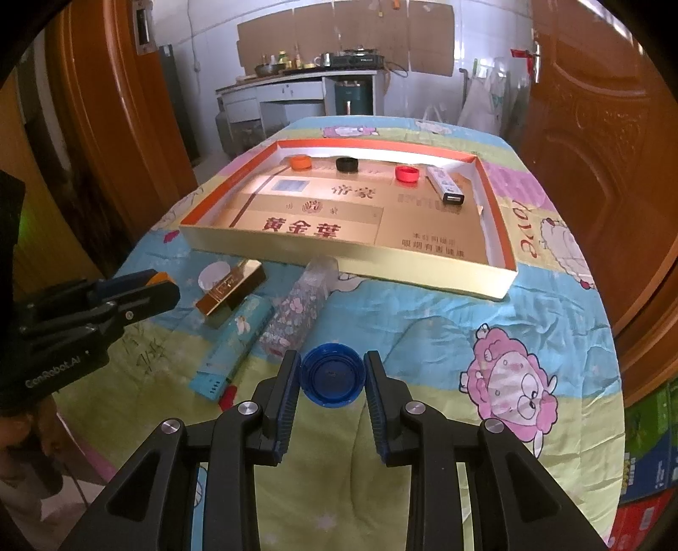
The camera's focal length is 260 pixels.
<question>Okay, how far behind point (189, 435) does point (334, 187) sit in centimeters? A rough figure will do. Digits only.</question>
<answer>21</answer>
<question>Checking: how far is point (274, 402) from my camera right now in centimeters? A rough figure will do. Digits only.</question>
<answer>8</answer>
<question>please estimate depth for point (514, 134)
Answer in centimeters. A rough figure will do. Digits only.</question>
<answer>105</answer>
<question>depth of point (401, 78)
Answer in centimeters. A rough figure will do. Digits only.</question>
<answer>141</answer>
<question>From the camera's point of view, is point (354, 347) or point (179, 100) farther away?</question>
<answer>point (179, 100)</answer>
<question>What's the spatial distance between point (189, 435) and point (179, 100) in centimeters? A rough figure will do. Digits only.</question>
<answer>310</answer>
